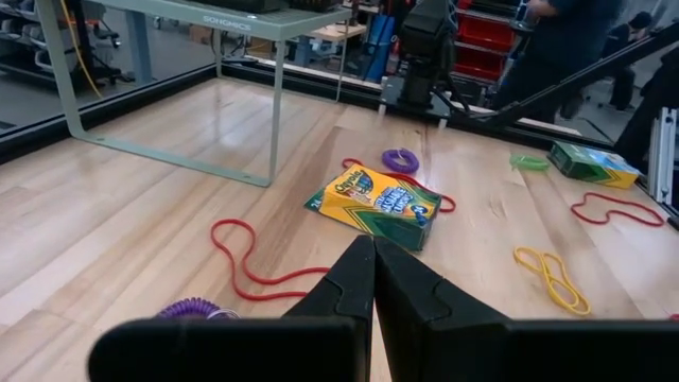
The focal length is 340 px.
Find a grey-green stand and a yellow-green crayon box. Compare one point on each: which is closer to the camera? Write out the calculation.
Grey-green stand: pixel (281, 25), depth ≈ 27.3 cm
Yellow-green crayon box: pixel (366, 200), depth ≈ 31.6 cm
Depths: 27.3 < 31.6
Closer: grey-green stand
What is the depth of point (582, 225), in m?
0.391
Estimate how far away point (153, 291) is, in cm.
22.3
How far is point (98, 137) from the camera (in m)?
0.373
